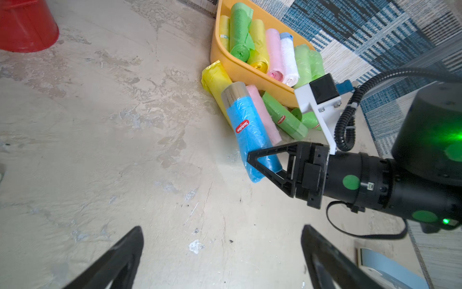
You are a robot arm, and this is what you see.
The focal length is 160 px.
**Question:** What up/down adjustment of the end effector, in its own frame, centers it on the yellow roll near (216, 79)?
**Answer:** 0.043 m up

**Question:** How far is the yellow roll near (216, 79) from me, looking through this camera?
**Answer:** 0.324 m

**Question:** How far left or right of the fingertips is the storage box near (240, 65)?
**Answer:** 0.035 m right

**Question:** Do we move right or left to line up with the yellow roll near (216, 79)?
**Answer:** left

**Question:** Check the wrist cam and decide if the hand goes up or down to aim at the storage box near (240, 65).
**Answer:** up

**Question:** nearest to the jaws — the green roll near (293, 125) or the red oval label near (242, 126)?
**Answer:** the red oval label

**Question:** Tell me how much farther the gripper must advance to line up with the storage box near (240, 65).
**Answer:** 0.297 m

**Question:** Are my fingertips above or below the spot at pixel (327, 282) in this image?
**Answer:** above

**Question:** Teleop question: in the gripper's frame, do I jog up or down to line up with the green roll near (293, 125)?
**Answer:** down

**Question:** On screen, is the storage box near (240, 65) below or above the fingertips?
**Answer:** above

